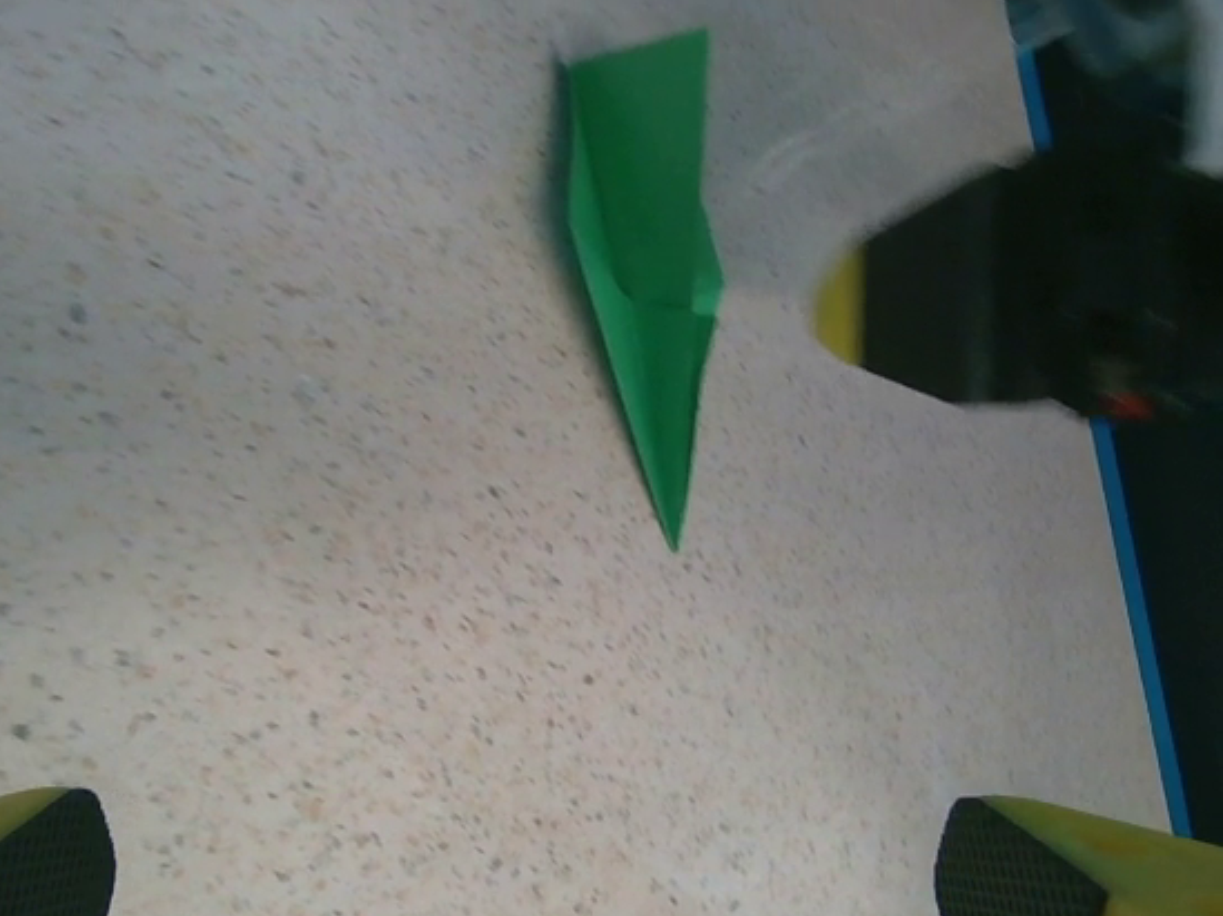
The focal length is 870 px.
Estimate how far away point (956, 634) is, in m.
0.473
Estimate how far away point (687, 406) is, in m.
0.339
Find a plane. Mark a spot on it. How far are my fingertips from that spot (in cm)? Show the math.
Where the fingertips would meet: at (521, 834), depth ≈ 9.3 cm
Plane: at (649, 273), depth ≈ 33.6 cm
Forward = object depth − fingertip depth = 33.6 − 9.3 = 24.3 cm
Right of the fingertips ≈ 5.3 cm
Down from the fingertips ≈ -12.8 cm
Straight-line distance = √(forward² + right² + down²) = √(24.3² + 5.3² + (-12.8)²) = 28.0 cm
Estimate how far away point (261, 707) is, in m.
0.235
